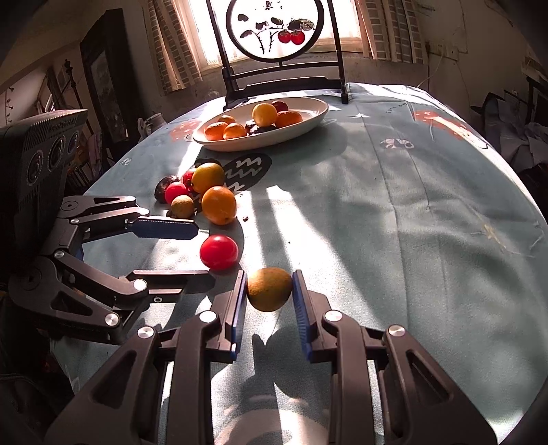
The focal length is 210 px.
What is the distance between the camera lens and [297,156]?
0.895ft

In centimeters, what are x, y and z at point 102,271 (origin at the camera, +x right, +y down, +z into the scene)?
(-20.9, 5.9, 19.3)

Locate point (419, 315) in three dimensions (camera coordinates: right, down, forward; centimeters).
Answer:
(9.2, 5.7, 9.8)

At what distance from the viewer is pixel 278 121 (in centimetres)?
29.9

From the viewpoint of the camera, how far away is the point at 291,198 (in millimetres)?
213

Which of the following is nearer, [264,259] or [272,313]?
[272,313]

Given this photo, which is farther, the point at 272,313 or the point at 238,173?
the point at 238,173

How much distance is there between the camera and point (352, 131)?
0.298 meters

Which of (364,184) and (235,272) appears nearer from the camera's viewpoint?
(235,272)

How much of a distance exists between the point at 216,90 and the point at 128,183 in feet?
3.671

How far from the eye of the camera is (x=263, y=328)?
0.122 metres

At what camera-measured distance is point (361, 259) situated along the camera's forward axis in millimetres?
142

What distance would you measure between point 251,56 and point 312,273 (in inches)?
25.57

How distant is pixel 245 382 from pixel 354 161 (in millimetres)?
246

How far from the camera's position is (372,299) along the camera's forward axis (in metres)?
0.117

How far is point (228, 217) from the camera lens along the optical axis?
19.3 cm

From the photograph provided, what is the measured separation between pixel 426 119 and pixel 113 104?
1.993m
